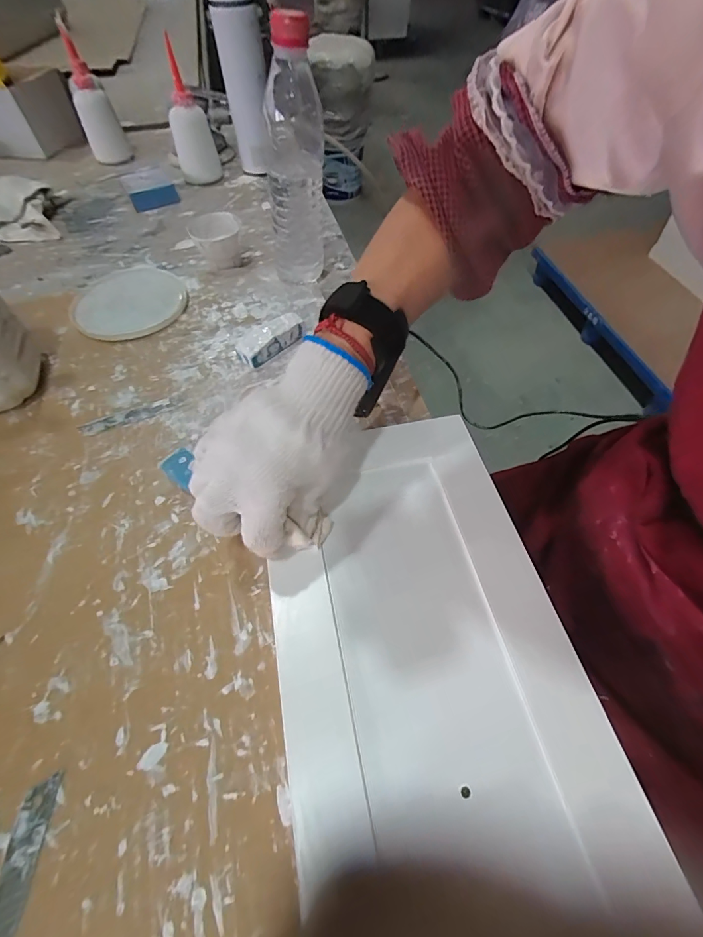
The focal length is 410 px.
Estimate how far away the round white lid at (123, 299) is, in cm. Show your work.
Opposite edges: (72, 319), (187, 290)
True span ~ 13.8 cm
Apparent span = sqrt((187 - 72)**2 + (319 - 290)**2) = 119 px
Depth = focal length * true span / apparent span = 410 * 13.8 / 119 = 47.5 cm
